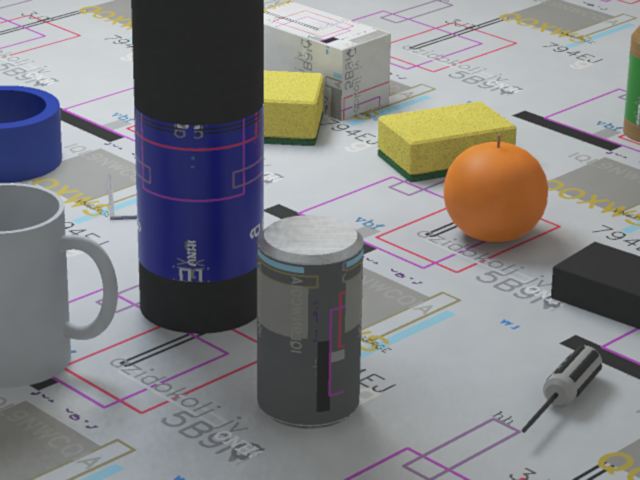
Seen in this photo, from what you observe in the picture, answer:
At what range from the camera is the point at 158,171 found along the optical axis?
1.304m

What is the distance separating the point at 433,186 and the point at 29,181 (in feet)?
1.076

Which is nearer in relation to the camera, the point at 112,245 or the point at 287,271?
the point at 287,271

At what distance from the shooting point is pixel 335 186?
62.21 inches

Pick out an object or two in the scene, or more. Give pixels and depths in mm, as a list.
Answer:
- hex key [112, 204]: 1534 mm
- screwdriver [569, 380]: 1254 mm

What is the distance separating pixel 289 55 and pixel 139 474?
63.2 cm

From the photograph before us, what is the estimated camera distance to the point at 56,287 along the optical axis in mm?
1269

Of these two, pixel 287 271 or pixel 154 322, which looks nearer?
pixel 287 271

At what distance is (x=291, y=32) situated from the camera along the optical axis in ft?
5.641

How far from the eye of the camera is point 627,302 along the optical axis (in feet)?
4.463

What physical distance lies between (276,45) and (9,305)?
1.822ft

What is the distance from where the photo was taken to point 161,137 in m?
1.292

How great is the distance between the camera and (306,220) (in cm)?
122.7

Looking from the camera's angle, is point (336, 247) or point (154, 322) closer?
point (336, 247)

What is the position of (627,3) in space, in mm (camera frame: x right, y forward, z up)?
(318, 2018, 245)

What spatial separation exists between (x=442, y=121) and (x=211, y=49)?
39.6 cm

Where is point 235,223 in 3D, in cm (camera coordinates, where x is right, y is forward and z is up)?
(-5.7, 132.1, 1.1)

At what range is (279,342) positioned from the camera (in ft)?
3.969
